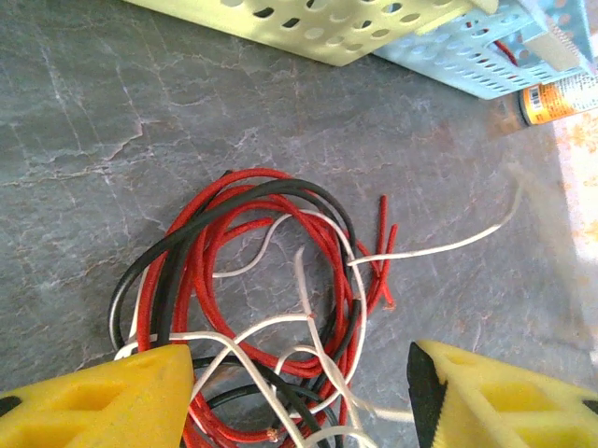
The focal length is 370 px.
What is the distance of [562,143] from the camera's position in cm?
54.8

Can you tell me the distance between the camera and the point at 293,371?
5.69 inches

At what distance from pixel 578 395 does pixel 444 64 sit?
24.0 centimetres

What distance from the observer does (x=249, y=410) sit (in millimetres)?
142

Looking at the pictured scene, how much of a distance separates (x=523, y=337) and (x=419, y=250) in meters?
0.185

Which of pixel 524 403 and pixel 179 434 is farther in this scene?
pixel 179 434

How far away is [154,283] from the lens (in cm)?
11.2

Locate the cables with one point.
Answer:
[271, 280]

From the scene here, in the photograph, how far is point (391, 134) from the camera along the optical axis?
23.7 centimetres

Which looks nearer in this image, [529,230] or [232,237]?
[232,237]

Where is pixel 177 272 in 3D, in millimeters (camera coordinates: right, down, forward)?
(-35, 14, 111)

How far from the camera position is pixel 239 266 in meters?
0.149

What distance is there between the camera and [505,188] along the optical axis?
360 mm

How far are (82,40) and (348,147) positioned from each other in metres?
0.132

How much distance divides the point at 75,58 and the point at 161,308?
0.283 ft

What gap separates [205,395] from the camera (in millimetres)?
132

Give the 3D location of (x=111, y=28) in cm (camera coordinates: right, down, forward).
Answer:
(-6.4, -6.9, 12.8)

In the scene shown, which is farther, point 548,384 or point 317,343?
point 317,343
